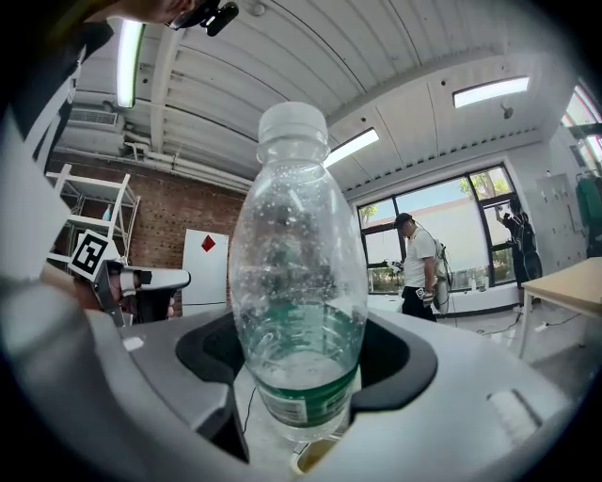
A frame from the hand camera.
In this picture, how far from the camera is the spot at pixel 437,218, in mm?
2141

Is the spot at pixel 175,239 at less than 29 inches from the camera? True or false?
False

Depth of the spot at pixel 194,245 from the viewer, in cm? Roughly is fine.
136

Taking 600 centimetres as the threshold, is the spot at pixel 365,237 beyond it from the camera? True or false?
False

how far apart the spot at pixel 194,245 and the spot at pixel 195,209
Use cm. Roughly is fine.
91

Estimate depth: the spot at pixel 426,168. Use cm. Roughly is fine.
202

